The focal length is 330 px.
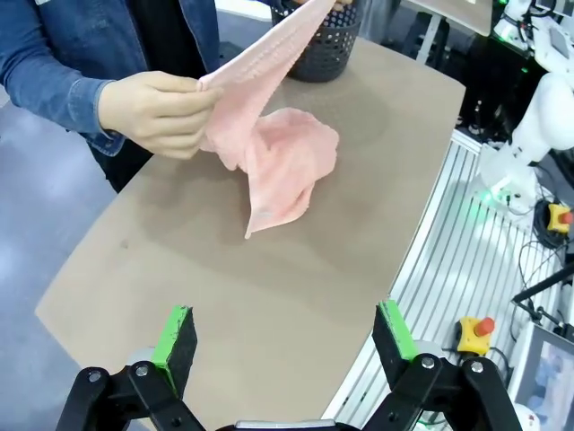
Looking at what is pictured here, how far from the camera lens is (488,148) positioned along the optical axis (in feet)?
3.03

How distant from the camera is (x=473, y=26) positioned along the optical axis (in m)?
1.31

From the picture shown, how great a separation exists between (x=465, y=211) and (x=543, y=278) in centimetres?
33.3

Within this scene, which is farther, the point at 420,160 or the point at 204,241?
the point at 420,160

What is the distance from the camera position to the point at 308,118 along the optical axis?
2.421 ft

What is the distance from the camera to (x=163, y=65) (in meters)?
0.60

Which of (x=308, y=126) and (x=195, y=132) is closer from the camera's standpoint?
(x=195, y=132)

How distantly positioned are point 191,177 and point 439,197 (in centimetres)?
66.6

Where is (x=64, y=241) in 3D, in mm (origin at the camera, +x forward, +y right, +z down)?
(1543, -1253, 121)

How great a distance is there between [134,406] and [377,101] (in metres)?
0.87

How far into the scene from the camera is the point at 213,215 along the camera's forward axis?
0.65 meters

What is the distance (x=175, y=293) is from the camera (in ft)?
1.90

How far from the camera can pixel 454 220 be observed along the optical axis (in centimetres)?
82.6

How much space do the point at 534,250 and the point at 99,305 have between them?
1.15 meters

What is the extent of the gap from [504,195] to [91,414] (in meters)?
1.02

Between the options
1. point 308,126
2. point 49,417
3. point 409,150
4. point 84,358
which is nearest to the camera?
point 84,358

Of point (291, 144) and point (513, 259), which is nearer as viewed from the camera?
point (291, 144)

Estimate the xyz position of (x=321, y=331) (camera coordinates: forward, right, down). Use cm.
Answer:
(55.6, 6.4, 19.8)

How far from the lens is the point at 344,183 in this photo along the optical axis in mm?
695

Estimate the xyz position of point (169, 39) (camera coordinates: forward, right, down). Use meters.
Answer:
(0.567, -0.239, -0.372)

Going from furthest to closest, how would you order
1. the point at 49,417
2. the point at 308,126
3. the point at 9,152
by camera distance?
1. the point at 9,152
2. the point at 49,417
3. the point at 308,126

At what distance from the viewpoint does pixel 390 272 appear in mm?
606

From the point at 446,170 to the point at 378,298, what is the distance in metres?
0.54
